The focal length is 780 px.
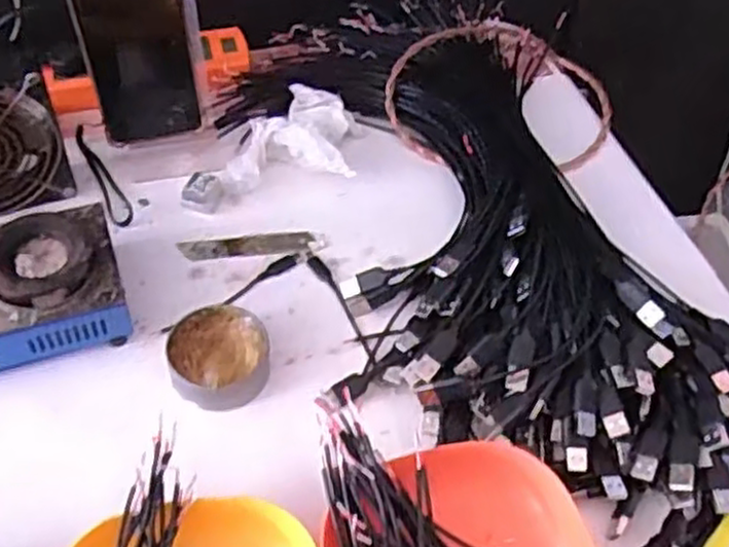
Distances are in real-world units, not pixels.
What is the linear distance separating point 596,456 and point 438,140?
0.935ft

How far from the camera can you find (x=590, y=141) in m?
0.65

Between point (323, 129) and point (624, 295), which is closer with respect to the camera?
point (624, 295)

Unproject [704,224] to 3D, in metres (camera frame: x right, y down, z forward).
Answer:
(0.426, -0.061, 0.997)

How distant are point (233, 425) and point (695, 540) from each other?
27.4cm

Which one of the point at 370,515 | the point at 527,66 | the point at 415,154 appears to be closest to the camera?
the point at 370,515

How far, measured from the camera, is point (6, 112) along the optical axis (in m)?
0.52

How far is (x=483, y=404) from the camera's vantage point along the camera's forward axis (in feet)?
1.51

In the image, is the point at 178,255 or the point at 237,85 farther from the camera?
the point at 237,85

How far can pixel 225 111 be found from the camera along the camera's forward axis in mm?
653

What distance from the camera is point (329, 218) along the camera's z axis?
59.6 cm

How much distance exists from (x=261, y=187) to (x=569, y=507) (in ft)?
1.07

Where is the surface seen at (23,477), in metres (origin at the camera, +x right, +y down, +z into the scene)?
(-0.201, 0.120, 0.446)

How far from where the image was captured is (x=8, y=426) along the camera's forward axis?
0.47 metres

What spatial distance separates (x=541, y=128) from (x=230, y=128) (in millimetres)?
262

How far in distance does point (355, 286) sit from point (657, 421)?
0.21m

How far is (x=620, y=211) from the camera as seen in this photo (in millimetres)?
620

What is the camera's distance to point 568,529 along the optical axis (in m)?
0.42

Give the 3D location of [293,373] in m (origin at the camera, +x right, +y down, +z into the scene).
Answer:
(-0.047, 0.066, 0.506)

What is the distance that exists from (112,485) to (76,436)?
42 millimetres

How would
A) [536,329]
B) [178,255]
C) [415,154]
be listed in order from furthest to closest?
[415,154] → [178,255] → [536,329]

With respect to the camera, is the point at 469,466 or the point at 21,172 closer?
the point at 469,466

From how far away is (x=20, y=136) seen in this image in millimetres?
542
